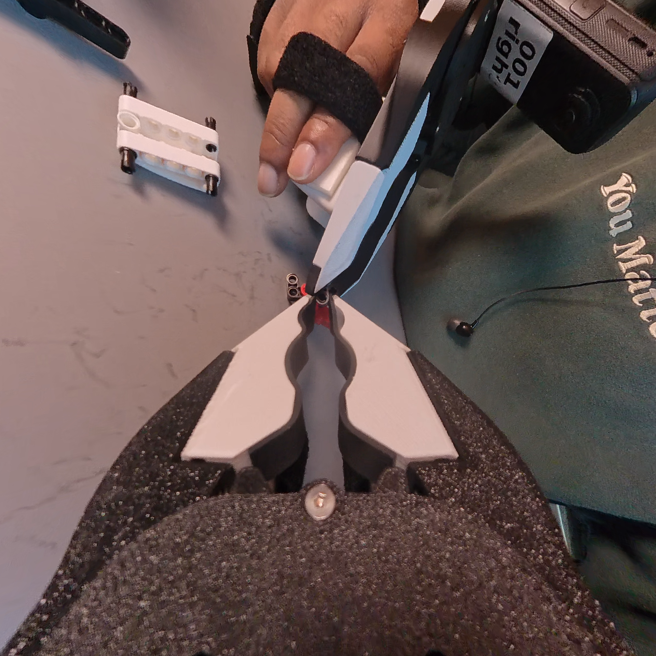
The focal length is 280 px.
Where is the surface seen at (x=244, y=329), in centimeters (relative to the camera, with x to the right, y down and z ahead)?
(-4.4, 0.1, 14.5)

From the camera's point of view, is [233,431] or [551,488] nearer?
[233,431]

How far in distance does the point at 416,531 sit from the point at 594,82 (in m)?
0.19

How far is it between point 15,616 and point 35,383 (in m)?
0.06

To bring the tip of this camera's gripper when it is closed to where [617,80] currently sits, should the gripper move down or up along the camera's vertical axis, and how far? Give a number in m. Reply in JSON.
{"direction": "up", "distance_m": 0.090}

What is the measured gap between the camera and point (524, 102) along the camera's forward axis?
0.498 ft

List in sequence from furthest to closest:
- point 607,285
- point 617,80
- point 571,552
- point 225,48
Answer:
1. point 571,552
2. point 607,285
3. point 225,48
4. point 617,80

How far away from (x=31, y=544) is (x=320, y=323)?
0.436 feet

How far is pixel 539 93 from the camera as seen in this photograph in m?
0.14

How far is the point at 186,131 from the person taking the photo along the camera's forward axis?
12.5 cm

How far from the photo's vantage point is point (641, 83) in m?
0.11

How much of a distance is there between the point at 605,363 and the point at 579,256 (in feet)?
0.26

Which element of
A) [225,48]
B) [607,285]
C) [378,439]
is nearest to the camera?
[378,439]

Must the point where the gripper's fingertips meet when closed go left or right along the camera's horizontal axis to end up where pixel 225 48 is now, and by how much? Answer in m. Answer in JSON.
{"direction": "left", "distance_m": 0.063}

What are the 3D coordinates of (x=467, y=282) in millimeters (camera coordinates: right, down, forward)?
(128, -42, 253)

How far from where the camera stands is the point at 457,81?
0.14 metres

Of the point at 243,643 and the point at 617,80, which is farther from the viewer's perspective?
the point at 617,80

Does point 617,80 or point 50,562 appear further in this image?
point 617,80

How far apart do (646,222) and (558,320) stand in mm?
79

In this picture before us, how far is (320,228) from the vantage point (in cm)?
20.8

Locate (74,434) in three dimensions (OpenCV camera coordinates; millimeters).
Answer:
(-84, 35, 91)

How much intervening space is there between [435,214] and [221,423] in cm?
31.3

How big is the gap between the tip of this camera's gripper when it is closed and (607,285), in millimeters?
207

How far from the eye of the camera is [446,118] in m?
0.16

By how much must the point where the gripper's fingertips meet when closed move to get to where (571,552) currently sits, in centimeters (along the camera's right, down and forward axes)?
(20.7, 20.5, 8.1)

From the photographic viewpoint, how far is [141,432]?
70 millimetres

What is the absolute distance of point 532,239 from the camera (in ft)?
0.72
